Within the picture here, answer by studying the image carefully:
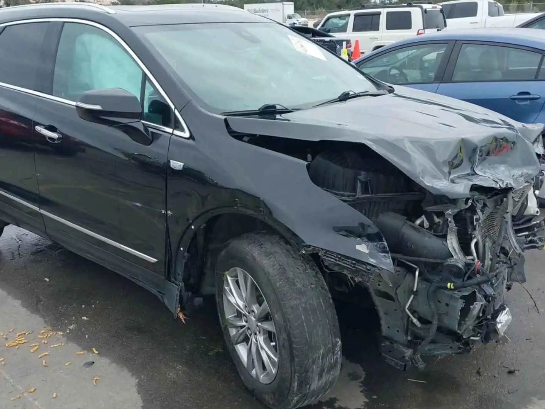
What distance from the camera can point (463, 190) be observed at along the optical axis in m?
2.45

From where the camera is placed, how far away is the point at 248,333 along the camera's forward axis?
2.85m

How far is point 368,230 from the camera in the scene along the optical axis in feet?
7.88

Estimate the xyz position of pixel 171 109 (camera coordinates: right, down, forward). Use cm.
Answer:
(-53, -51, 294)

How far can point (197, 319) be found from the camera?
3652 mm

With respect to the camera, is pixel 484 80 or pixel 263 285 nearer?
pixel 263 285

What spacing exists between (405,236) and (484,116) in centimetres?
126

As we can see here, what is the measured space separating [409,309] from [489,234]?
1.98ft

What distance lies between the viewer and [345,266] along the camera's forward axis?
2.40 m

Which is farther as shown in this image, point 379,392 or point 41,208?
point 41,208

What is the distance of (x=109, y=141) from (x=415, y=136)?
169cm

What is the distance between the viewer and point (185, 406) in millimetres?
2839

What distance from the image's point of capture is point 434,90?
19.6ft

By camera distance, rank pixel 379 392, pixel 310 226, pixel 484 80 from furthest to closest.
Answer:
pixel 484 80 > pixel 379 392 > pixel 310 226

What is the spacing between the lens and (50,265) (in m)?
4.45

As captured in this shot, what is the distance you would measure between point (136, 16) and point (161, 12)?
0.74 ft

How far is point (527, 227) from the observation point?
10.7ft

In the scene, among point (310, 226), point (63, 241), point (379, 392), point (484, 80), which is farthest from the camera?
point (484, 80)

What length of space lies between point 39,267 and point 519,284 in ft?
12.0

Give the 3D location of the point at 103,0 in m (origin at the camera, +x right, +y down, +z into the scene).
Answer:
(-1.43, -1.72, 4.66)

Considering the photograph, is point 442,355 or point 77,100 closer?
point 442,355

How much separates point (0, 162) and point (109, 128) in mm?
1303

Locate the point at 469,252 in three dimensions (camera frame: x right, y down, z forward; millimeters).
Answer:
(898, 216, 2606)
